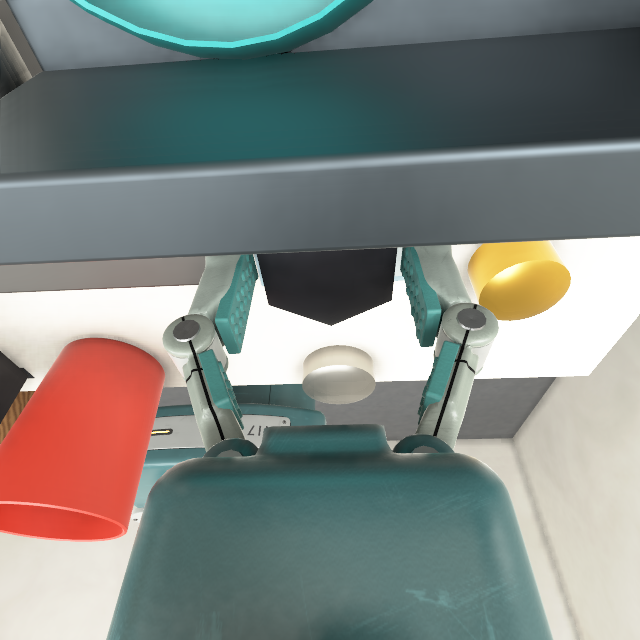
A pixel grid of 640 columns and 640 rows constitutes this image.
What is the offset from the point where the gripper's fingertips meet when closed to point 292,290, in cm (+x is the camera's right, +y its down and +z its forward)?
(-1.1, 0.6, 0.3)

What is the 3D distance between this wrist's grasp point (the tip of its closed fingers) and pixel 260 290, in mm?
79

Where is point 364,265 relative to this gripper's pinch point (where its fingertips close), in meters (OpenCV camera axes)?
(0.011, -0.001, -0.005)

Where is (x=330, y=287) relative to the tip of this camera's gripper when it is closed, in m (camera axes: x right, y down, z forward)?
(0.001, 0.005, 0.002)

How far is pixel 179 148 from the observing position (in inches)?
2.73

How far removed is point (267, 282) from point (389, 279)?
0.038 m

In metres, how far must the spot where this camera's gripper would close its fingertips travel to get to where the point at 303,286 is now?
0.009

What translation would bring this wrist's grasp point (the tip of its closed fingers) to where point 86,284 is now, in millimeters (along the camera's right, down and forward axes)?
(-87, 3, 21)

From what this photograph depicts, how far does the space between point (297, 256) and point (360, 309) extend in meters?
0.030

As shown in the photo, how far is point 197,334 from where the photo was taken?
9.4cm

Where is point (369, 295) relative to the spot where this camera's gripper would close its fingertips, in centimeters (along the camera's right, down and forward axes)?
(1.4, 0.8, 0.5)

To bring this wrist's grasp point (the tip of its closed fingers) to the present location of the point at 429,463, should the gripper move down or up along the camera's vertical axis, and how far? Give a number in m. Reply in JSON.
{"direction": "down", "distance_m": 0.037}

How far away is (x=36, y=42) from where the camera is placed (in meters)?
0.104

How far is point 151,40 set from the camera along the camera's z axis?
8.9 centimetres

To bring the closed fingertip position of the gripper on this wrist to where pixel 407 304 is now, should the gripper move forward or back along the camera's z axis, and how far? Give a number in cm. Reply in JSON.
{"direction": "forward", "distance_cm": 7.8}

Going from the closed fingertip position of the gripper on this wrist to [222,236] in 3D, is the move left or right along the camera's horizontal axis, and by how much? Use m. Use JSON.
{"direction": "left", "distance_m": 0.021}

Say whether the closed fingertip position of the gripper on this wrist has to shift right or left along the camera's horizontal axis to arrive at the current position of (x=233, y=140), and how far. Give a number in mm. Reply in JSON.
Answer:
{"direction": "left", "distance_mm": 18}

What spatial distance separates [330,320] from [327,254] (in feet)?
0.097

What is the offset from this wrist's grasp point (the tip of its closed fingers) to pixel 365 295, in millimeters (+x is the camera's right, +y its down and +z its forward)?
(12, 8, 5)

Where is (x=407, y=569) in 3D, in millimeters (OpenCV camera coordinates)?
(11, 32, 49)
